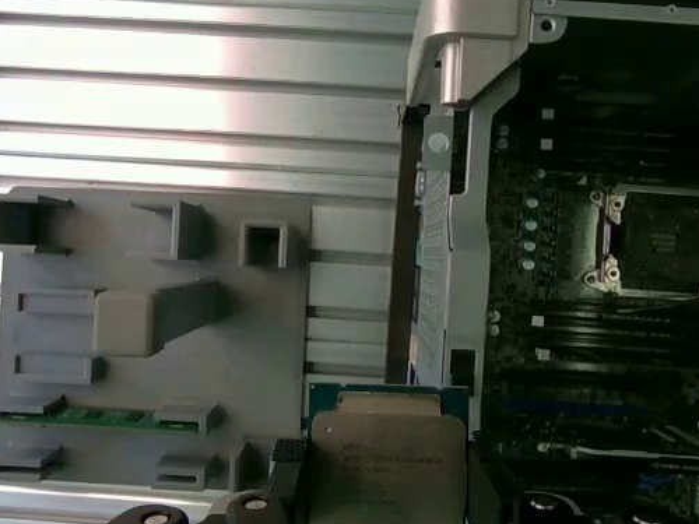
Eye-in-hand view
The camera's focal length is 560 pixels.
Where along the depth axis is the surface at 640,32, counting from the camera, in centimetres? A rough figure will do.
24
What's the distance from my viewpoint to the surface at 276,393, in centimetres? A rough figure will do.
39
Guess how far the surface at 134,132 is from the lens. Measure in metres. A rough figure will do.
0.40
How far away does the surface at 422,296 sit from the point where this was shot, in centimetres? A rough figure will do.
32
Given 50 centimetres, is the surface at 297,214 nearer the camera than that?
yes
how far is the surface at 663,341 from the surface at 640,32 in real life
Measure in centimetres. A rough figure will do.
22
